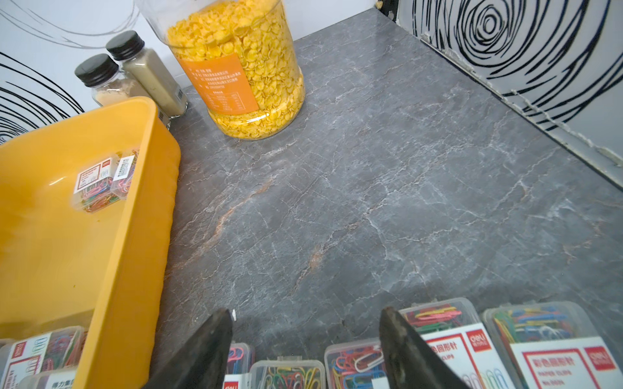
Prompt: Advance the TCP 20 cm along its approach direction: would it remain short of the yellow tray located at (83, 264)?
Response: No

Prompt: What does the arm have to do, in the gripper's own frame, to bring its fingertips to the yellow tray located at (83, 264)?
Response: You'd move 25.1 cm left, 8.7 cm down and 12.2 cm forward.

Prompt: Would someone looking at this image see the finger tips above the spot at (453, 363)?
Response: Yes.

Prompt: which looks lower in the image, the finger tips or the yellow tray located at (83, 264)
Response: The finger tips are lower in the image.

